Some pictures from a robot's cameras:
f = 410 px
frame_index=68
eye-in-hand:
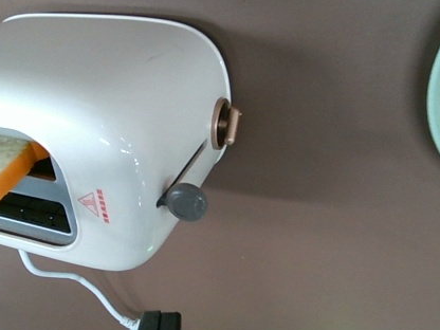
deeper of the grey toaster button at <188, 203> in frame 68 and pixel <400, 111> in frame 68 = pixel <400, 111> in frame 68
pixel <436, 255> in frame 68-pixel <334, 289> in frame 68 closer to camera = pixel <436, 255> in frame 68
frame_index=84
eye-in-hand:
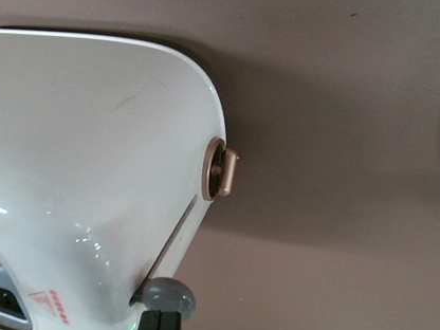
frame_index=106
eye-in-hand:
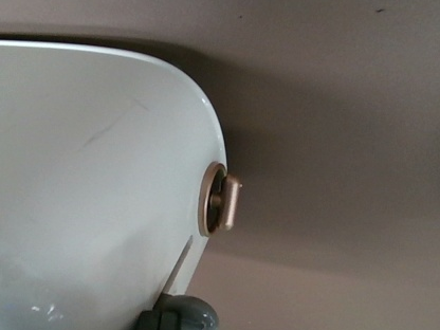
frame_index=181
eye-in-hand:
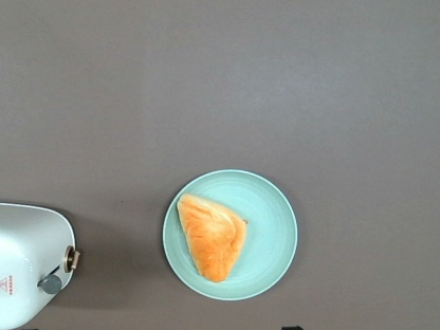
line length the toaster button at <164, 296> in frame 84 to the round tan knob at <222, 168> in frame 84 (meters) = 0.103
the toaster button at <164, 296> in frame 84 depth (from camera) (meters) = 0.168
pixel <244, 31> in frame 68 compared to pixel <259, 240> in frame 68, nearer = pixel <244, 31> in frame 68
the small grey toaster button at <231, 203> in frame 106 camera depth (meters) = 0.212
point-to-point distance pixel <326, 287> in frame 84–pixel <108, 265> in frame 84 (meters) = 0.237
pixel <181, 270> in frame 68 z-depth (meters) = 0.485
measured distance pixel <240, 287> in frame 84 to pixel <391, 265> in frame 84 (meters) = 0.134
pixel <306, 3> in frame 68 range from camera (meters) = 0.293
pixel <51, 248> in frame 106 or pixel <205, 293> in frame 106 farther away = pixel <205, 293> in frame 106
